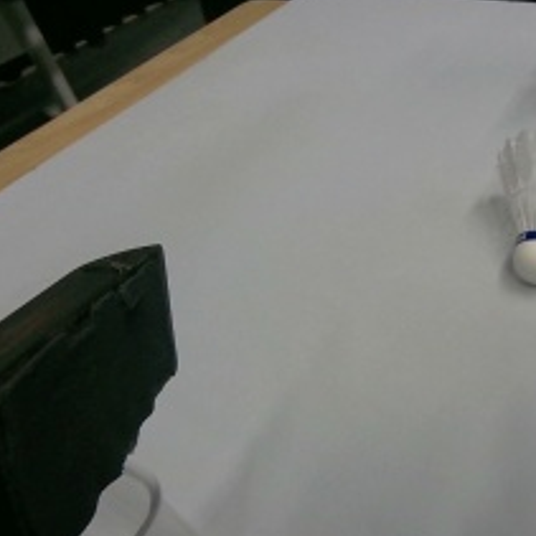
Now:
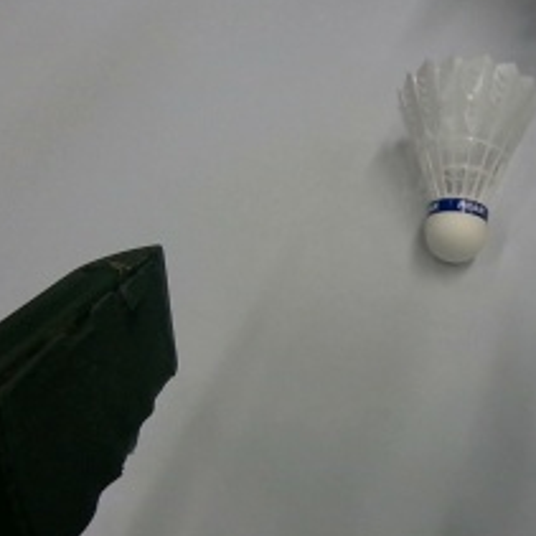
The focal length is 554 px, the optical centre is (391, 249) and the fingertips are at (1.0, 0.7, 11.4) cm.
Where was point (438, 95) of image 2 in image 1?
[530, 154]
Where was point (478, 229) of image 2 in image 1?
out of view
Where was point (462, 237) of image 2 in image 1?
out of view
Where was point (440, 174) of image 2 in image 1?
[528, 213]
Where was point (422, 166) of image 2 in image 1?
[513, 210]
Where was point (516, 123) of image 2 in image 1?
out of view
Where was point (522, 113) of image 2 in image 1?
out of view
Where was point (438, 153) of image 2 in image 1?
[527, 197]
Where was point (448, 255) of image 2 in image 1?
[531, 276]
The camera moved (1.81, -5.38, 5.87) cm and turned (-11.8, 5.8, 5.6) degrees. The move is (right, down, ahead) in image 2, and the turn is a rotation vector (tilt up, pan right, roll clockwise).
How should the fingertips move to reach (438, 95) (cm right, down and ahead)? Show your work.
Match in image 1: (530, 154)
Lens distortion: small
Without the rotation = (530, 154) rotated by (11.8, -5.8, -5.6) degrees = (462, 22)
Disparity in y = 22 - 95 = -73 px
Pixels from centre = 22 - 249 = -227 px
Depth = (focal length · move down - pixels from centre · move ahead) / disparity = (554 · (-5.38) - (-227) · 5.87) / (-73) = (-2980.52 - (-1332.49)) / (-73) = -1648.03 / (-73) = 22.6 cm
Right of the camera = (x - centre x) · depth / focal length = (438 - 391) · 22.6 / 554 = 1.9 cm
Down from the camera = (y - centre y) · depth / focal length = (95 - 249) · 22.6 / 554 = -6.3 cm
Offset = (right, down, depth) - fingertips = (1.9, -6.3, 22.6) - (1.0, 0.7, 11.4) = (0.9, -7.0, 11.2) cm
If I closed now, would that point be between the fingertips? no
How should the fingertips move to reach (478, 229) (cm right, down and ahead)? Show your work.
Match in image 1: out of view, so can't triangulate
Depth ≈ 22.5 cm
Right of the camera = (x - centre x) · depth / focal length = (478 - 391) · 22.5 / 554 = 3.5 cm
Down from the camera = (y - centre y) · depth / focal length = (229 - 249) · 22.5 / 554 = -0.8 cm
Offset = (right, down, depth) - fingertips = (3.5, -0.8, 22.5) - (1.0, 0.7, 11.4) = (2.5, -1.5, 11.1) cm
If I closed now, would that point be between the fingertips? no
